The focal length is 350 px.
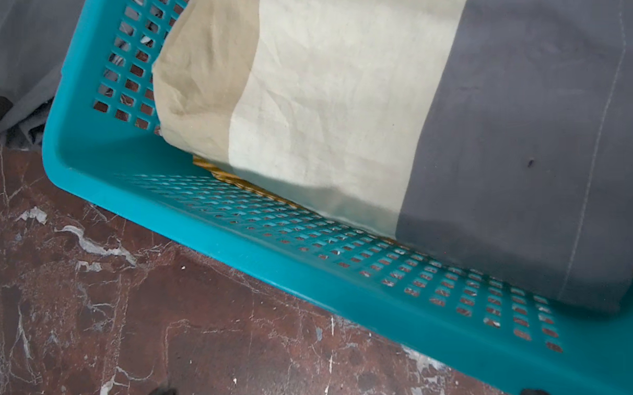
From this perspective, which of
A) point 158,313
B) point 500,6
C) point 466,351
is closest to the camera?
point 466,351

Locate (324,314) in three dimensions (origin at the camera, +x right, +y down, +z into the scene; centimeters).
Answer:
(0.7, 7.9, 25.2)

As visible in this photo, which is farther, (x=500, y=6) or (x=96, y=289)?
(x=96, y=289)

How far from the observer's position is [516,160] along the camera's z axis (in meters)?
0.159

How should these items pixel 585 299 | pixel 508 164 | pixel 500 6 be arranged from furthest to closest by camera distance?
pixel 500 6
pixel 508 164
pixel 585 299

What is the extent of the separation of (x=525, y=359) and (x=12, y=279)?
0.514 meters

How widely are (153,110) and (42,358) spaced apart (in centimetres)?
28.2

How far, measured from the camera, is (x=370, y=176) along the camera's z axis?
189mm

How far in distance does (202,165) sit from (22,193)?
1.030 feet

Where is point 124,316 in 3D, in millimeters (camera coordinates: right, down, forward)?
(-173, 102, 339)

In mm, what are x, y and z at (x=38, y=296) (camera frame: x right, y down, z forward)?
(-290, 98, 399)

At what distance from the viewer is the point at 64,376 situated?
1.181 ft

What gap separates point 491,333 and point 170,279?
280 mm

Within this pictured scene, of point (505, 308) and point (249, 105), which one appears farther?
point (249, 105)

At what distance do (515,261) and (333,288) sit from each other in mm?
86

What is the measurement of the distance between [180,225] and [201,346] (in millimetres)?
155

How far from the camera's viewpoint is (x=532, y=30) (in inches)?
6.87

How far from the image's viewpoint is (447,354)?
0.392 ft

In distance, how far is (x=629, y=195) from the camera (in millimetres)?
134

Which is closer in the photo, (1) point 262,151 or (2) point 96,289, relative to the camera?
(1) point 262,151

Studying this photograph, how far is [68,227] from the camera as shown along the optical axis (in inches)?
15.62

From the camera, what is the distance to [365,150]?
192 millimetres

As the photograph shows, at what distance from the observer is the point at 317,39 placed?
8.19 inches
